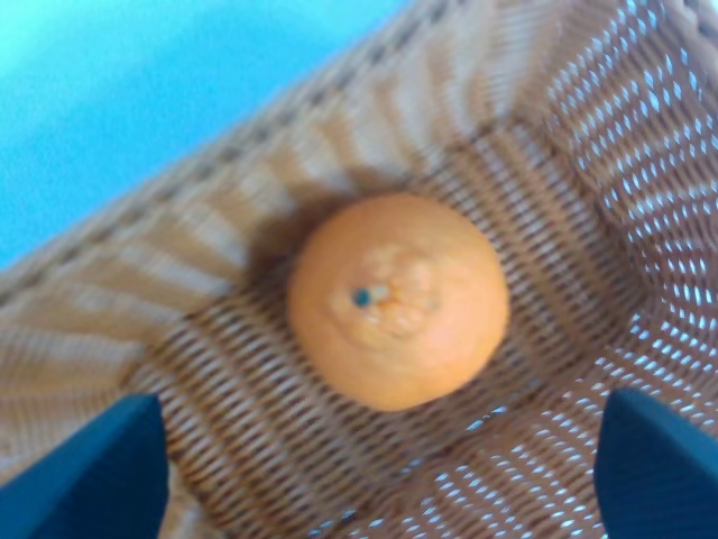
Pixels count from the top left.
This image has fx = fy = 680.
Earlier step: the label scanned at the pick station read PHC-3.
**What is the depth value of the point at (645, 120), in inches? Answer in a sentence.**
I'd estimate 10.5 inches.

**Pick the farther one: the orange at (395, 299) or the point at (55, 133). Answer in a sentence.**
The point at (55, 133) is the farther one.

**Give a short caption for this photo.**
Gripper over a basket holding fruit

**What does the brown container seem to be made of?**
It seems to be made of a woven material, like wicker or woven plastic.

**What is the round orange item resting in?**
A brown woven basket

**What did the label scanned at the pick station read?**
The label read PHC-3.

